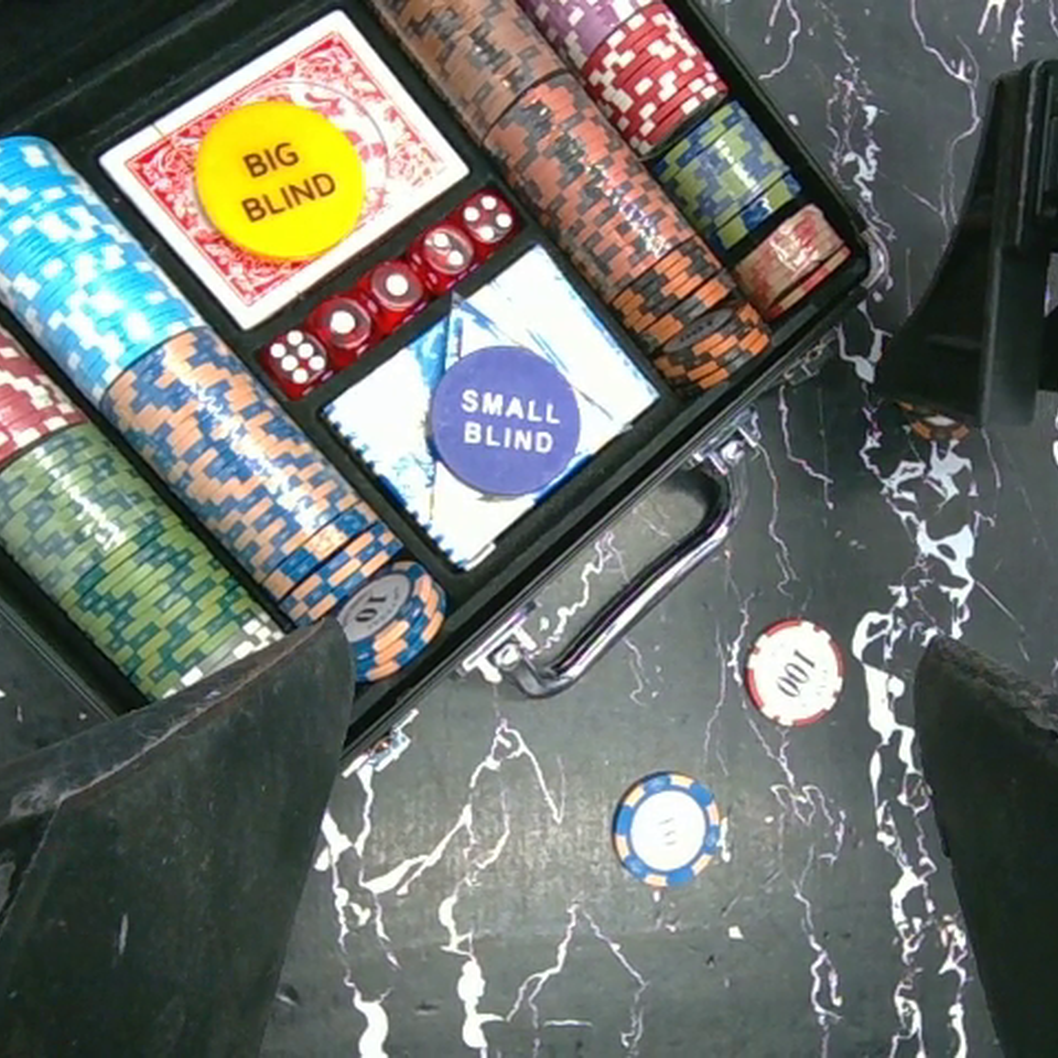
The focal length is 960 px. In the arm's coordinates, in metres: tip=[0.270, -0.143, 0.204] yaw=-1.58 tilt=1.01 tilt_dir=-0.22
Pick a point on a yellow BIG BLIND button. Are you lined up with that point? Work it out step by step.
Yellow BIG BLIND button: pixel (276, 159)
Spot straight below the gripper: (474, 639)
Offset right in the picture: about -0.063 m
Offset up in the picture: about 0.144 m
Picture right, in the arm's axes = (cos(yaw), sin(yaw)) = (cos(-1.58), sin(-1.58)) = (-0.009, -1.000)
Picture up, in the arm's axes = (-sin(yaw), cos(yaw)) = (1.000, -0.009)
Move = offset right * picture right + offset up * picture up = -0.063 * (-0.009, -1.000) + 0.144 * (1.000, -0.009) = (0.145, 0.062) m
Goal = tip + move = (0.270, -0.143) + (0.145, 0.062) = (0.415, -0.081) m
Length of the move = sqrt(0.145^2 + 0.062^2) = 0.158 m
Lined up (within 0.02 m)? 0.158 >= 0.02, so no
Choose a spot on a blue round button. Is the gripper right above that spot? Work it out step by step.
Blue round button: pixel (503, 402)
Spot straight below the gripper: (474, 639)
Offset right in the picture: about 0.007 m
Offset up in the picture: about 0.074 m
Picture right, in the arm's axes = (cos(yaw), sin(yaw)) = (cos(-1.58), sin(-1.58)) = (-0.009, -1.000)
Picture up, in the arm's axes = (-sin(yaw), cos(yaw)) = (1.000, -0.009)
Move = offset right * picture right + offset up * picture up = 0.007 * (-0.009, -1.000) + 0.074 * (1.000, -0.009) = (0.074, -0.008) m
Goal = tip + move = (0.270, -0.143) + (0.074, -0.008) = (0.344, -0.151) m
Length of the move = sqrt(0.074^2 + (-0.008)^2) = 0.074 m
Lined up (within 0.02 m)? 0.074 >= 0.02, so no
